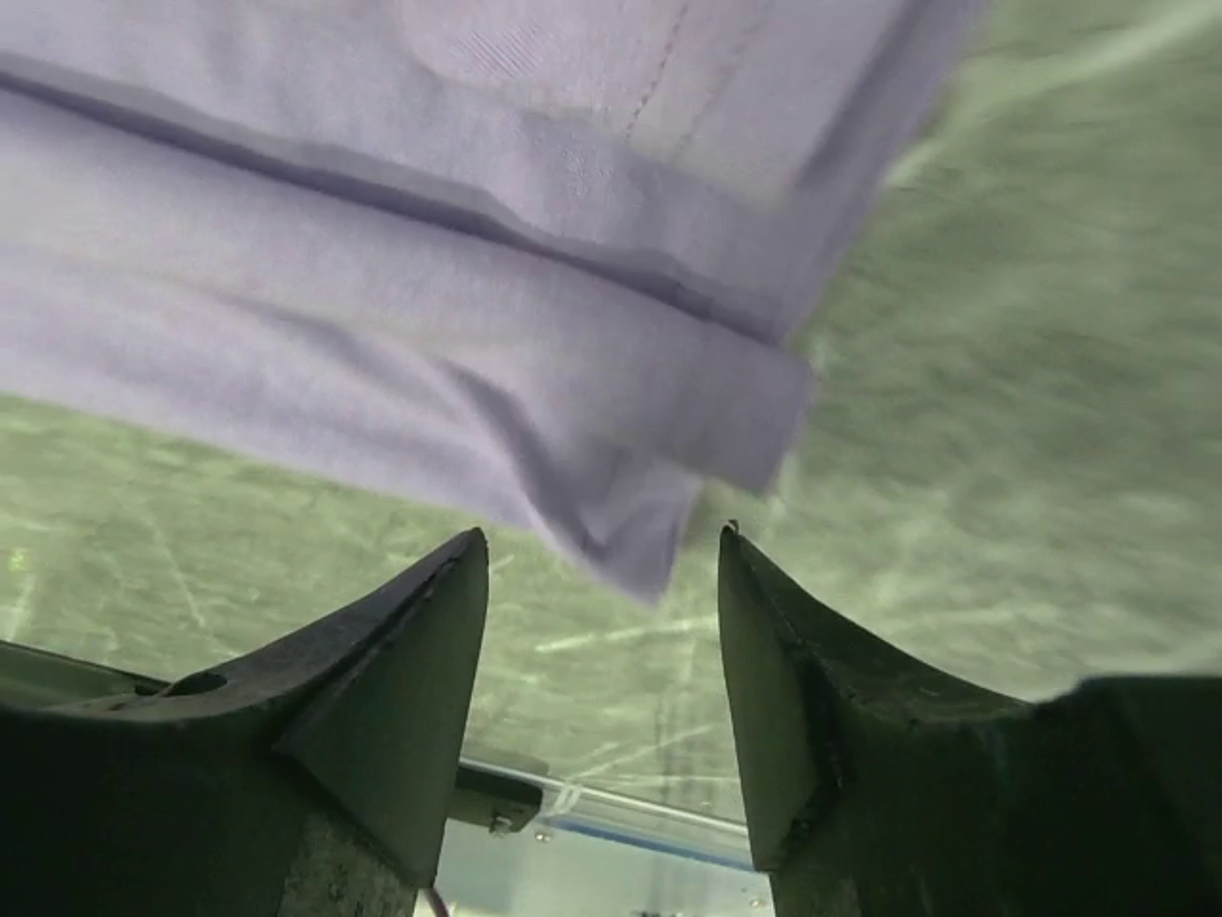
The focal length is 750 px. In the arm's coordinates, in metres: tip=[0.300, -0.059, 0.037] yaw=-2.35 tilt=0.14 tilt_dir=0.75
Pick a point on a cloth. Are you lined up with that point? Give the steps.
Cloth: pixel (294, 249)
Going straight down, the gripper lands at: (608, 500)
Error right in the image ≈ -0.054 m
Error up in the image ≈ 0.052 m
Image right, in the arm's axes = (cos(yaw), sin(yaw)) = (cos(-2.35), sin(-2.35)) = (-0.703, -0.711)
Image up, in the arm's axes = (-sin(yaw), cos(yaw)) = (0.711, -0.703)
Move = error right × image right + error up × image up = -0.054 × (-0.703, -0.711) + 0.052 × (0.711, -0.703) = (0.075, 0.002) m
Goal = tip + move = (0.300, -0.059) + (0.075, 0.002) = (0.375, -0.057) m
Distance to move = √(0.075² + 0.002²) = 0.075 m
Lined up (within 0.02 m)? 0.075 ≥ 0.02, so no
